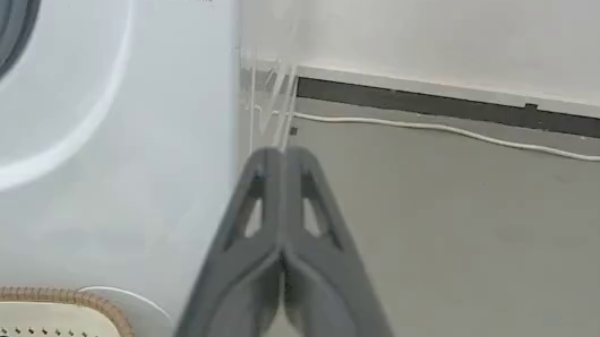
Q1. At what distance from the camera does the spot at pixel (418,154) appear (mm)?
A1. Approximately 926 millimeters.

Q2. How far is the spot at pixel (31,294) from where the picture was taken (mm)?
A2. 495 millimeters.

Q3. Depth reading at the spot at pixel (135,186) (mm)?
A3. Close to 421 millimeters.

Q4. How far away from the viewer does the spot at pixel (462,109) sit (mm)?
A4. Depth: 953 millimeters.

